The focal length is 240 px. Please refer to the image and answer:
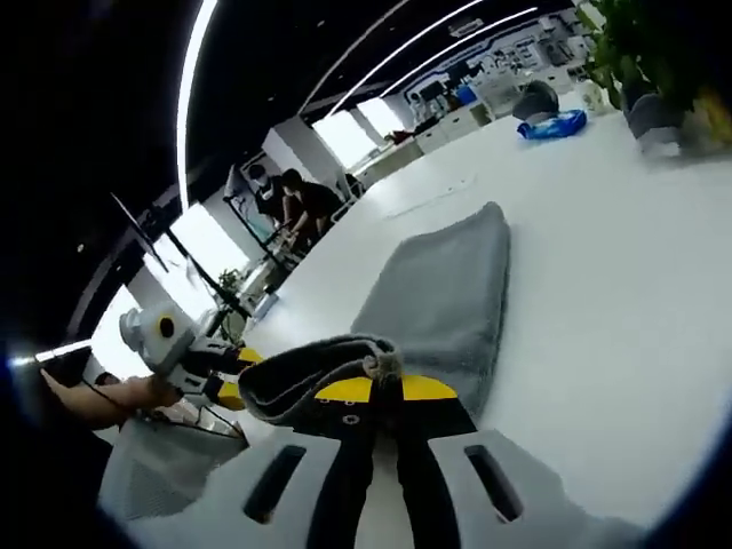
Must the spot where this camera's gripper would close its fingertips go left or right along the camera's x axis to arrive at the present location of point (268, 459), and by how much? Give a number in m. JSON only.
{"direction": "left", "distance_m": 0.041}

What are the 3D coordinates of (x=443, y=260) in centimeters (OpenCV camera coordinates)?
(7.1, -0.7, 26.6)

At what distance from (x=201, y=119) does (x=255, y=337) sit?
3361mm

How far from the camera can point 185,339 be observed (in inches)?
8.13

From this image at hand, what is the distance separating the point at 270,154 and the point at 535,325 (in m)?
5.310

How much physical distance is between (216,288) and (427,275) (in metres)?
1.015

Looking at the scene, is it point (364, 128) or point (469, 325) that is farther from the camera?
point (364, 128)

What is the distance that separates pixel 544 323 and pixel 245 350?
29.1cm

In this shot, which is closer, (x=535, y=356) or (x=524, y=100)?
(x=535, y=356)

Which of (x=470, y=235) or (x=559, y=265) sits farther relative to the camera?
(x=470, y=235)

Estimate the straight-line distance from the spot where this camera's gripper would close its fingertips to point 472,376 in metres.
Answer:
0.063

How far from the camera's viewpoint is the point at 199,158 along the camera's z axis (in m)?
2.869

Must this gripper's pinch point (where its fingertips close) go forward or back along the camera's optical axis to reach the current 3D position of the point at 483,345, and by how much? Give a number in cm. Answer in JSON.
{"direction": "forward", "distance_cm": 3.1}

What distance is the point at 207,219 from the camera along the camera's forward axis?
3.887 metres

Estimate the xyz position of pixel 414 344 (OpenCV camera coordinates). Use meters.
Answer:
(0.031, 0.069, 0.204)

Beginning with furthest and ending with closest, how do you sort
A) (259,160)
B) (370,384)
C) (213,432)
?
(259,160), (213,432), (370,384)

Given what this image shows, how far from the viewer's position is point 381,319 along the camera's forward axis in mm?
268

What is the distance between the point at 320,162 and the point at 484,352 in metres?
4.799

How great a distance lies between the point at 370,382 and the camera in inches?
3.78

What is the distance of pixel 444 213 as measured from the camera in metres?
0.411

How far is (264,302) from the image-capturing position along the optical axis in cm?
73.6

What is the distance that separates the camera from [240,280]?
2979 millimetres

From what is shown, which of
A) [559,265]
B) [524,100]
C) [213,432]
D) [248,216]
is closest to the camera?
[559,265]

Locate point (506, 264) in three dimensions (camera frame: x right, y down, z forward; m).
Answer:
(0.124, -0.002, 0.214)

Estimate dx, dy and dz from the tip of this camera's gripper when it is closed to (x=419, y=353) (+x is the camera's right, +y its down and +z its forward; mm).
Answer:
(22, 17, 63)

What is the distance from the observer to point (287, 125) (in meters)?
3.968

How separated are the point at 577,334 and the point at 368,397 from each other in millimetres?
145
